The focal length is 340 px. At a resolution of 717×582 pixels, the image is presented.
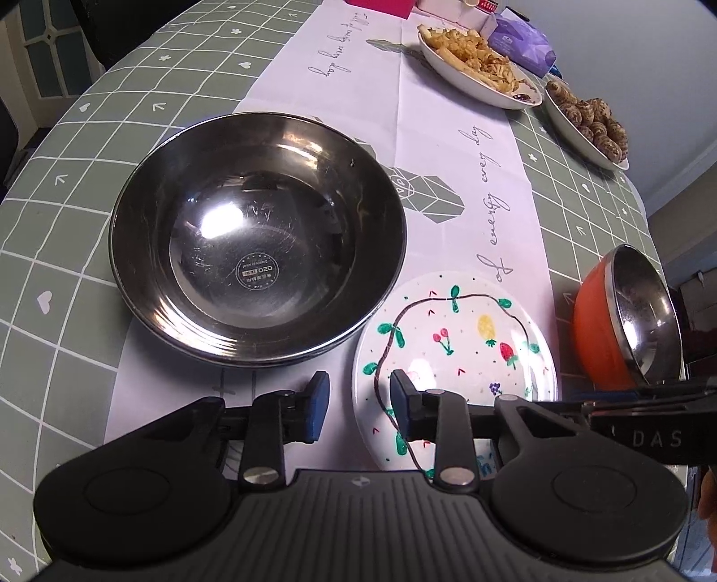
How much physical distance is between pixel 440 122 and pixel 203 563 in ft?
1.219

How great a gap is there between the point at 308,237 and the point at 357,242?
2.6 cm

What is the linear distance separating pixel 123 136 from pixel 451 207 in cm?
28.6

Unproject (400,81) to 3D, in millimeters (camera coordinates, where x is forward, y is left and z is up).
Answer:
(327, -48, 252)

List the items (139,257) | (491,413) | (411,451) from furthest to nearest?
1. (411,451)
2. (139,257)
3. (491,413)

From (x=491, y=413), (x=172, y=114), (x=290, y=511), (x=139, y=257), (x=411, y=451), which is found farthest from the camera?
(x=172, y=114)

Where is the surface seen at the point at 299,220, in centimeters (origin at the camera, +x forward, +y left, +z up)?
(16.6, 3.1, 4.0)

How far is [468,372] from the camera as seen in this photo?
0.654 ft

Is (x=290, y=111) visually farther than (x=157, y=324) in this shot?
Yes

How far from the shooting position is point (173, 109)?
0.745 feet

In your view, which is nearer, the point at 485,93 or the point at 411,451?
the point at 411,451

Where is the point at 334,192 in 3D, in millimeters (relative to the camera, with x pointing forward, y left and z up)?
(165, 12, 54)

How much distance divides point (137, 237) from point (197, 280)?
0.114ft

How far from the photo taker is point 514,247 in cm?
26.4

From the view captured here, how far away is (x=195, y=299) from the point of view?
5.36 inches

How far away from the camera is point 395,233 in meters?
0.145

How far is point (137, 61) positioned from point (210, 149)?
282 millimetres

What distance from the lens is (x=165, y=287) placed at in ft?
0.409

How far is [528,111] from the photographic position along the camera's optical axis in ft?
1.335

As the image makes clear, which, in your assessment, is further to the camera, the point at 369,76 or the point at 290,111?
the point at 369,76

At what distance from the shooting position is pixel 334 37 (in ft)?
1.136

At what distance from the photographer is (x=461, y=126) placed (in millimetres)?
320

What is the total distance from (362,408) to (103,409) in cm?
14.6
